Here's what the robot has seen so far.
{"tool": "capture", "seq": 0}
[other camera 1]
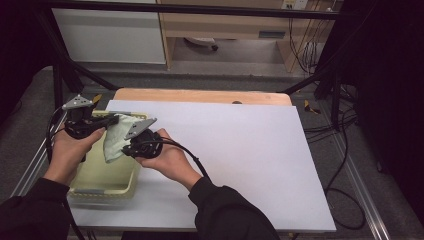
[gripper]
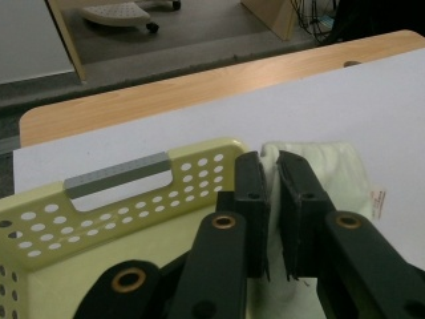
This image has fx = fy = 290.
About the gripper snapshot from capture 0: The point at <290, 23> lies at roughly 1.608 m from the camera.
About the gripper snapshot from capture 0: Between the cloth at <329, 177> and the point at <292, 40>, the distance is 1.779 m.
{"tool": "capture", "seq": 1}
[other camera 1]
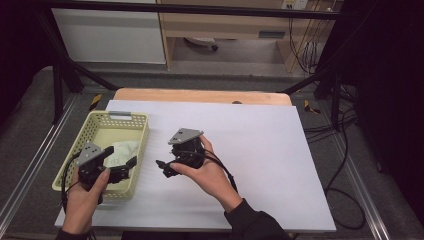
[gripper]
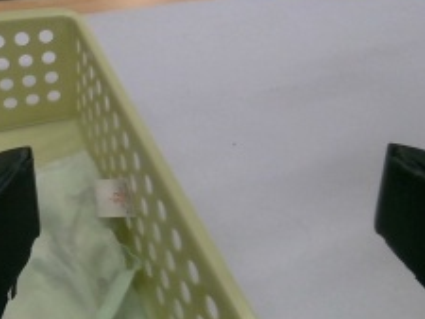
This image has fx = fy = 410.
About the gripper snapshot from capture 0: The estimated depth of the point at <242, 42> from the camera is 1.647 m.
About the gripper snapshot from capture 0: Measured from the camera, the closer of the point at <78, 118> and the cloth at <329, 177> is the cloth at <329, 177>.
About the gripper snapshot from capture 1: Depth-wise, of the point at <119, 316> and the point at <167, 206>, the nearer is the point at <167, 206>.
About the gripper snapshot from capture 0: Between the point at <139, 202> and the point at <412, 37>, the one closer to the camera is the point at <139, 202>.
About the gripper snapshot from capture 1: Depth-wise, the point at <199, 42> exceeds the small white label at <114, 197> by 0.187 m.
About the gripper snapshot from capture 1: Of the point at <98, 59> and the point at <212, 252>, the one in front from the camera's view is the point at <212, 252>.
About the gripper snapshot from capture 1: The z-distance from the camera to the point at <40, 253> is 0.195 m.
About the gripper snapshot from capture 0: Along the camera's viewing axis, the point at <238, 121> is 0.387 m out.
